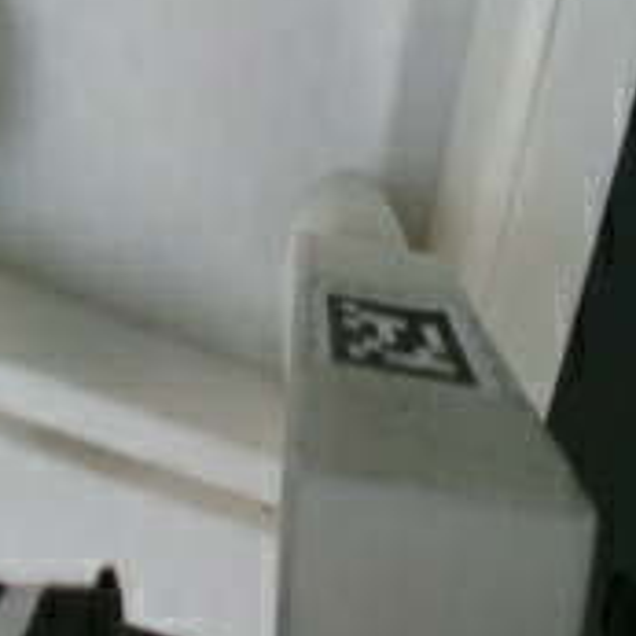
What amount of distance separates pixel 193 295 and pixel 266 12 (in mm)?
43

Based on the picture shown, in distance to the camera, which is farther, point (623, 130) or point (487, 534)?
point (623, 130)

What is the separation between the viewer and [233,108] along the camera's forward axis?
0.452ft

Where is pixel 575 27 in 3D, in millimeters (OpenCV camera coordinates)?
(52, -33, 117)

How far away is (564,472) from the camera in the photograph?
0.07 meters

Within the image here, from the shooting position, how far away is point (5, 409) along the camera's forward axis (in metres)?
0.12

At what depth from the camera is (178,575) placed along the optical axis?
13.3cm

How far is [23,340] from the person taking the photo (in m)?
0.12

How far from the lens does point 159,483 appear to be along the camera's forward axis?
0.13 meters

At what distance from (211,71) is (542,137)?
7.4 centimetres

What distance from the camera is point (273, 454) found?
130mm

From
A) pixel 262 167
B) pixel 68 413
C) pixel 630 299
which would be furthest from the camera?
pixel 630 299

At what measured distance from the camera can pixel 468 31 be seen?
140 mm

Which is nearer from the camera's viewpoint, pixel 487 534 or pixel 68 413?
pixel 487 534

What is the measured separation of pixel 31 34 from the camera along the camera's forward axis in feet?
0.42

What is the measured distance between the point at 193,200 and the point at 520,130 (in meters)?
0.07

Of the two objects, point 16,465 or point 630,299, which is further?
point 630,299

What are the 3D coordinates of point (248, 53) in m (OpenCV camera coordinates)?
(-0.016, -0.035, 0.136)

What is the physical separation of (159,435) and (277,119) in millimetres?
50

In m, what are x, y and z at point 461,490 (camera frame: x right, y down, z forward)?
(0.015, 0.010, 0.059)

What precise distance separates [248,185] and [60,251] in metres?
0.04

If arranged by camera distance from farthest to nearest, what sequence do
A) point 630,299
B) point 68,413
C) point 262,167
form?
point 630,299 > point 262,167 > point 68,413

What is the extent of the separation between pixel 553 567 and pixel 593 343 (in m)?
0.12
